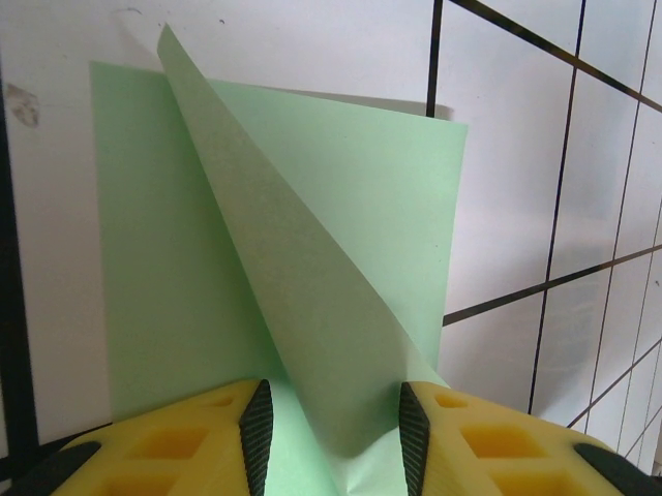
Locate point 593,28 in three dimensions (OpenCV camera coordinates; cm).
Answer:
(11.8, -10.0, 18.2)

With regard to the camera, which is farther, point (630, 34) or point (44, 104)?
point (630, 34)

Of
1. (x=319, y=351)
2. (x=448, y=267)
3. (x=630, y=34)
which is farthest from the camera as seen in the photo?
(x=630, y=34)

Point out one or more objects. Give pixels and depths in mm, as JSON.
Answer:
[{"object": "sheet", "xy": [341, 186], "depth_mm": 101}]

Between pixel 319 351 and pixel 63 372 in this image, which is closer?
pixel 63 372

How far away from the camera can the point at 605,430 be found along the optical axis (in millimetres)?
313

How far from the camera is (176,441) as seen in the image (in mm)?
71

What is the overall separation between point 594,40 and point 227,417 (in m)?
0.218

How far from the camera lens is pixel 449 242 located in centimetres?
13.5

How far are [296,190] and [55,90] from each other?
47 millimetres

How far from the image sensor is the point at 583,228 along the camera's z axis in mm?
214

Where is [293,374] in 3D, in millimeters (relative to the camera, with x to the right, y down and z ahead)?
(-8, 27, 88)

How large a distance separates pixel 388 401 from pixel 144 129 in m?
0.078

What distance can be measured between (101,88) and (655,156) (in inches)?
13.49

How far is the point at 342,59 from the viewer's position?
0.310ft

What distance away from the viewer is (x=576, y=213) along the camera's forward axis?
0.670ft

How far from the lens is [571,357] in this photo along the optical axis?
0.233 meters

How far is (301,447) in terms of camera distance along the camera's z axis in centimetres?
10.5
